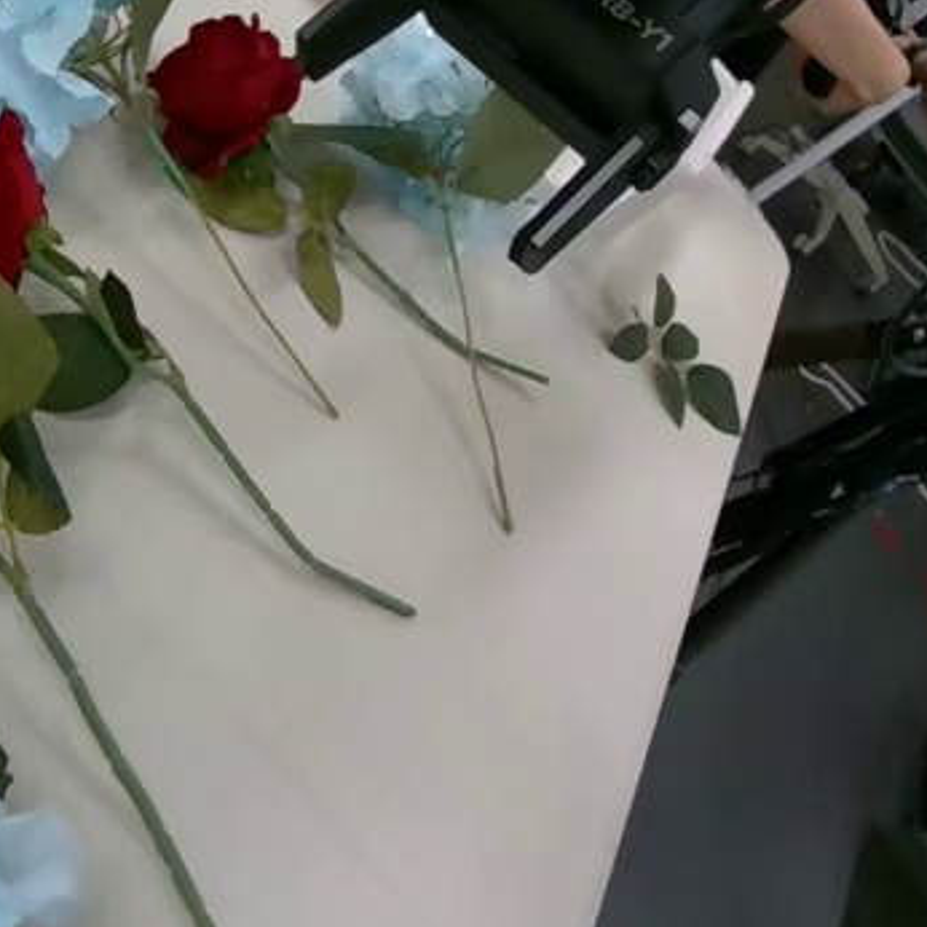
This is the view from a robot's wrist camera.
A string stretched from the long stem located at (172,172) to the rose located at (223,89) would measure 51 millimeters.
The true width of the rose located at (223,89) is 81 millimeters.
From the viewpoint of this photo, the long stem located at (172,172) is 551 millimeters away.
